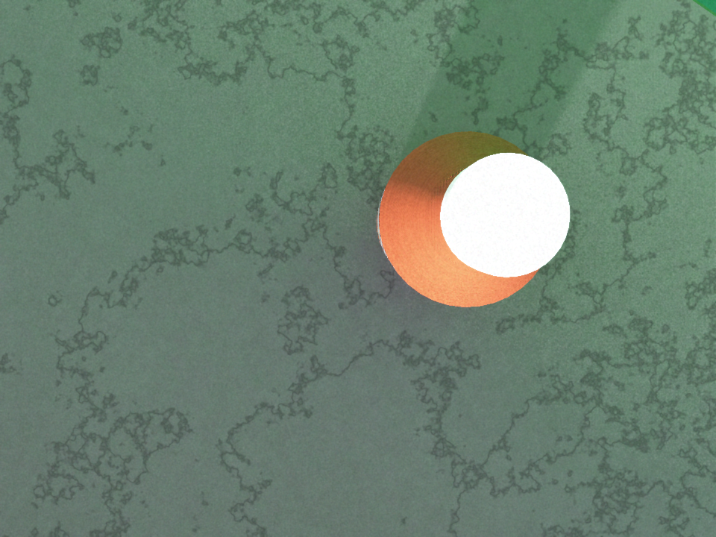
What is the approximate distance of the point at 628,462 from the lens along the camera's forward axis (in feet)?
1.51

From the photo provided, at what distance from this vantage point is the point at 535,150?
0.45 m

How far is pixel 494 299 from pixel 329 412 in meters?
0.17

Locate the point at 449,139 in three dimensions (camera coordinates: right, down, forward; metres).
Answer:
(0.030, -0.043, 0.309)

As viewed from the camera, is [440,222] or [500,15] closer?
[440,222]

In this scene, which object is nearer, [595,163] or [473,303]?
[473,303]

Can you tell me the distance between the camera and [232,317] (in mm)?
459

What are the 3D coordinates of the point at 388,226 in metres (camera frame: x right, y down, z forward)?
(0.010, -0.014, 0.310)

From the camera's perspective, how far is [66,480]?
18.24 inches

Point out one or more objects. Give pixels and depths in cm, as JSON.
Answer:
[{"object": "bottle", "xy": [473, 218], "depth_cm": 22.5}]

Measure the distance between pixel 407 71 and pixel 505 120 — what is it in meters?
0.05

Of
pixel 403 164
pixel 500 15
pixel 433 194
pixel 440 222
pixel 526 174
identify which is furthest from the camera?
pixel 500 15

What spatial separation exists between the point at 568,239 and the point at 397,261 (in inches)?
6.65

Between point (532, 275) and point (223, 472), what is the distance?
21.7 cm

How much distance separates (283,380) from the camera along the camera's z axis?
46.0 cm

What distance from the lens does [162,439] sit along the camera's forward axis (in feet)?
1.51

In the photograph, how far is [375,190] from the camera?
0.46 meters

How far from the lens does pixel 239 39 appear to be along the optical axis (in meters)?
0.45
